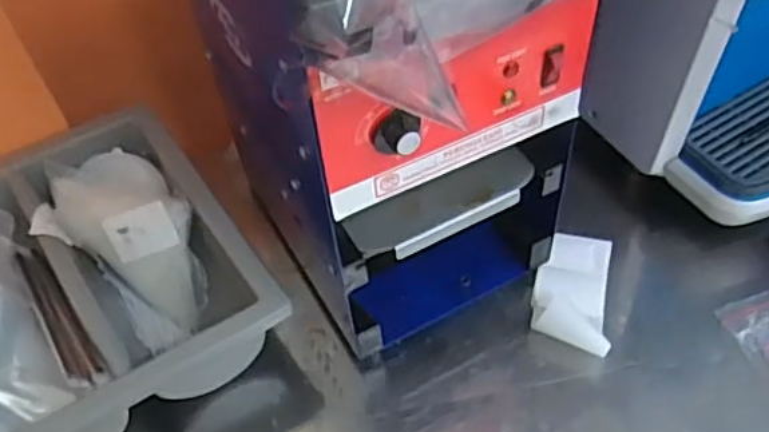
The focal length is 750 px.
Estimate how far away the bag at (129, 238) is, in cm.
65.9
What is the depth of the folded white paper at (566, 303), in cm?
69.5
